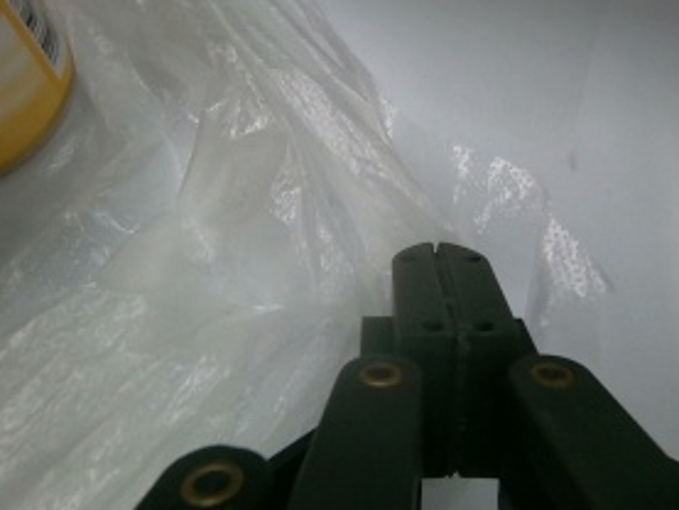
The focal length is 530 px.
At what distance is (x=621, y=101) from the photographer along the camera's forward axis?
0.142m

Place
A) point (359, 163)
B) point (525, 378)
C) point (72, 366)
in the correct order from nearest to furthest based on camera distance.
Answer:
point (525, 378), point (72, 366), point (359, 163)

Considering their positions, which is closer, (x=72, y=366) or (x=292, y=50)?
(x=72, y=366)

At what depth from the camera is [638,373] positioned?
112 millimetres

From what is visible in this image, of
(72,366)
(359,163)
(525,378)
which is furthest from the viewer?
(359,163)

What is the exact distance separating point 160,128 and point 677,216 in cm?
13.0

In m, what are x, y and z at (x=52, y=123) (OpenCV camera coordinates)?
(-0.066, -0.031, 0.129)

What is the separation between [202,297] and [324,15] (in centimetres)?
8.9

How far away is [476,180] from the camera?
13.2 centimetres

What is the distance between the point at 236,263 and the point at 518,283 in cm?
6.4

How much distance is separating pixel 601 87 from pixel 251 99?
97 millimetres

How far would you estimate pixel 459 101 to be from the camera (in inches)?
5.64

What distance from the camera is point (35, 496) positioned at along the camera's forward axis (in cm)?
9.9

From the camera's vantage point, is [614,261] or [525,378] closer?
[525,378]

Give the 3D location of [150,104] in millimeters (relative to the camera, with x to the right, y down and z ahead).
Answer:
(-47, -38, 138)

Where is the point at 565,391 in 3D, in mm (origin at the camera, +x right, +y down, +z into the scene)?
(28, 17, 65)

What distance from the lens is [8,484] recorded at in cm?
10.0

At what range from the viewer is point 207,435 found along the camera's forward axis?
103mm

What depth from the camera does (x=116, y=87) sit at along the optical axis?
0.455 ft

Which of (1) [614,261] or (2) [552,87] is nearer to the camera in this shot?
(1) [614,261]

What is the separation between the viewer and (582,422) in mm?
59

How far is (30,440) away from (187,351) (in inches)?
1.22

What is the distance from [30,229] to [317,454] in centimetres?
9.5
